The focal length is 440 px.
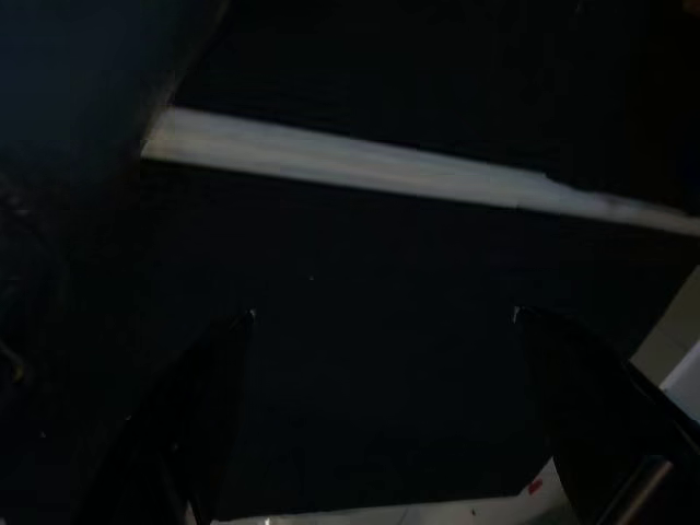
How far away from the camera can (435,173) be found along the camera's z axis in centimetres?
33.2

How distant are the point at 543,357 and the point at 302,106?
0.229 m

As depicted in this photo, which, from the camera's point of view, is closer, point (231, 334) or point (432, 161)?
point (231, 334)

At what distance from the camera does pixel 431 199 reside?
344mm

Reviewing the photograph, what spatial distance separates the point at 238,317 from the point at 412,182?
25.2 centimetres

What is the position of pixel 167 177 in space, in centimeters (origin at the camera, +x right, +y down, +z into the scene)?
(-11.7, -5.1, 28.2)

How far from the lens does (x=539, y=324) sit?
3.92 inches

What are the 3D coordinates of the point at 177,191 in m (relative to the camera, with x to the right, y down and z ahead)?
(-0.113, -0.043, 0.289)

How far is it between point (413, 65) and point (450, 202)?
0.361ft

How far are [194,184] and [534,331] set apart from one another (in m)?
0.245

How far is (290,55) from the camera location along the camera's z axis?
0.264 meters

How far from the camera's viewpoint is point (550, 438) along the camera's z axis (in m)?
0.093

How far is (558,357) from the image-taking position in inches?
3.61

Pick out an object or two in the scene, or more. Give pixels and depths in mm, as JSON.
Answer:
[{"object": "pale strip", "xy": [416, 174], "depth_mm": 328}]

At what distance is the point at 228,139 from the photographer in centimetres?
27.9

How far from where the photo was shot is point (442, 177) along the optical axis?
0.336 meters

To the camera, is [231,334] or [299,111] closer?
[231,334]
